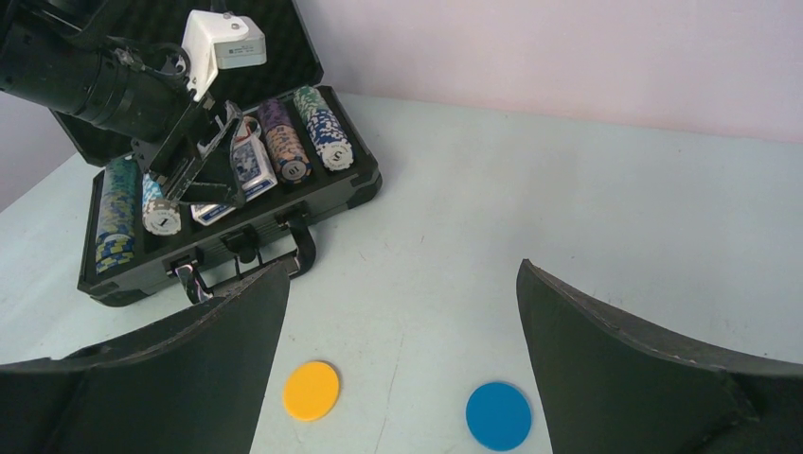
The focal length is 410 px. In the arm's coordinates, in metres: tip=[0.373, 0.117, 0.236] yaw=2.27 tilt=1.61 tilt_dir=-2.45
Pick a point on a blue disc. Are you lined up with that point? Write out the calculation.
Blue disc: pixel (497, 409)
Spot straight below the gripper: (452, 435)
Offset right in the picture ~ 0.038 m
Offset up in the picture ~ 0.017 m
Picture right, in the arm's axes = (cos(yaw), sin(yaw)) = (cos(2.27), sin(2.27)) = (-0.644, 0.765)
Picture up, in the arm's axes = (-sin(yaw), cos(yaw)) = (-0.765, -0.644)
Move = offset right * picture right + offset up * picture up = 0.038 * (-0.644, 0.765) + 0.017 * (-0.765, -0.644) = (-0.037, 0.018) m
New position = tip + move = (0.373, 0.117) + (-0.037, 0.018) = (0.336, 0.135) m
Distance to move = sqrt((-0.037)**2 + 0.018**2) = 0.041 m
Lined up (within 0.02 m)? 0.041 >= 0.02, so no
